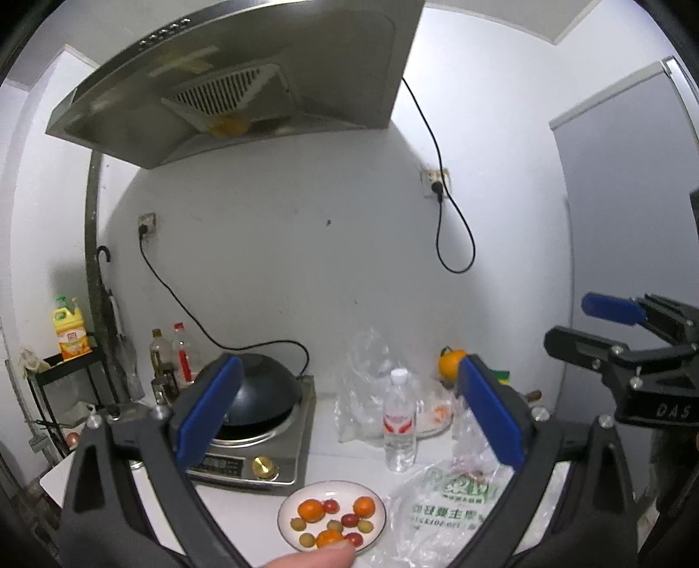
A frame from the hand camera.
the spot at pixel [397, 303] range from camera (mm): 783
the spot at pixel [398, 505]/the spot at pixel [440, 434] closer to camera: spot at pixel [398, 505]
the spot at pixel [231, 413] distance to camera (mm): 493
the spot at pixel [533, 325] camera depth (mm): 783
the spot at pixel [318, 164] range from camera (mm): 751
